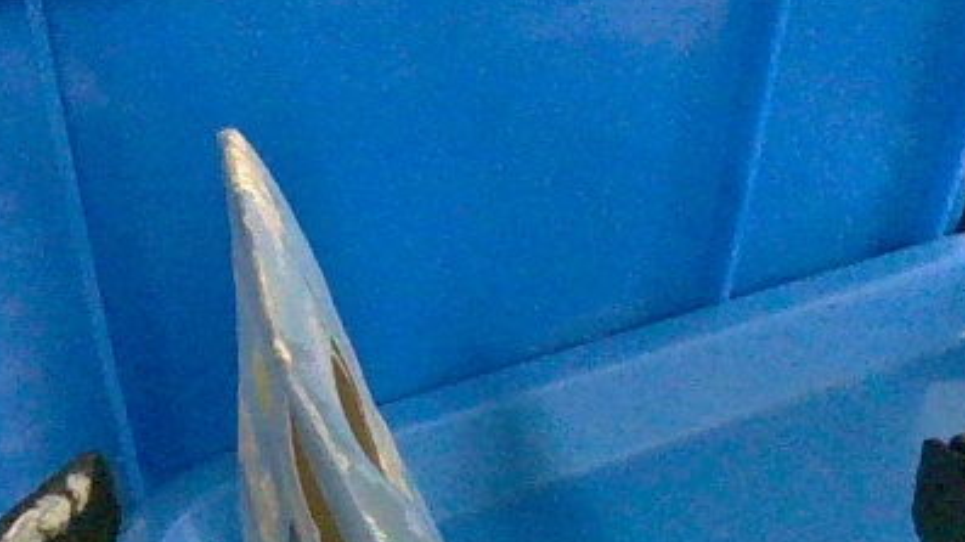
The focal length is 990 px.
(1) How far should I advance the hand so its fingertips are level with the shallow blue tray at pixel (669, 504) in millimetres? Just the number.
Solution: 137
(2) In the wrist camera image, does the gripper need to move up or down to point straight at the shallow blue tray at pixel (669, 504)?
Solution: down
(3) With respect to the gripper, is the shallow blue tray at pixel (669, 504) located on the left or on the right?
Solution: right
